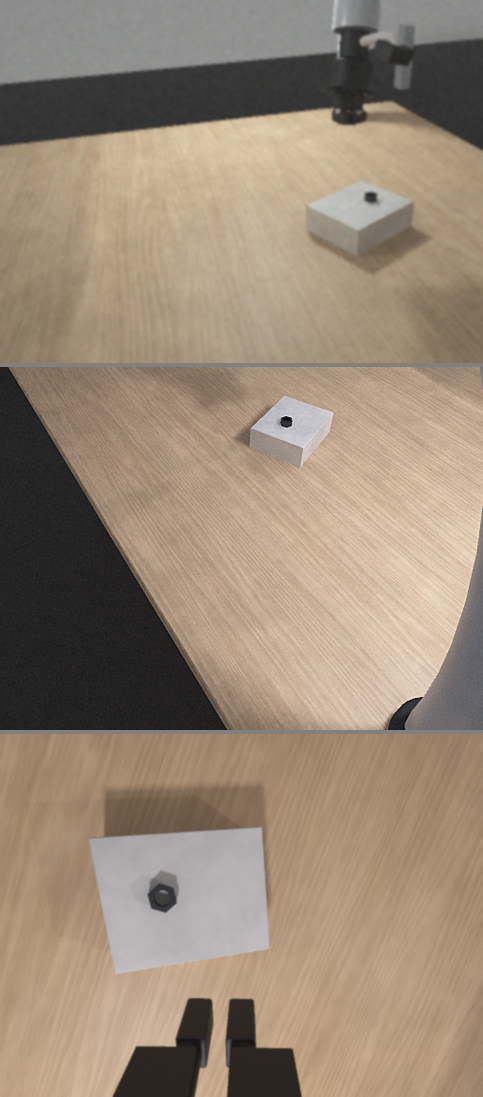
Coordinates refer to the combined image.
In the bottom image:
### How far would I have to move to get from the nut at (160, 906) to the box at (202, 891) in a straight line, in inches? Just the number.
1.4

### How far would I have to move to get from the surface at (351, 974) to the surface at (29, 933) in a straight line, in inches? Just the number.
13.0

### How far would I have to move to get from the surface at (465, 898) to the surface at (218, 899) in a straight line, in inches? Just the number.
12.7

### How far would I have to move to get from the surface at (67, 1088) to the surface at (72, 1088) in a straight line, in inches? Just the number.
0.2

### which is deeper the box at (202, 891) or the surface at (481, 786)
surface at (481, 786)

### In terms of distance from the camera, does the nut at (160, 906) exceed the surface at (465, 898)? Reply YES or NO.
NO

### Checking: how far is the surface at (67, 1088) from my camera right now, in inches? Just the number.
10.5

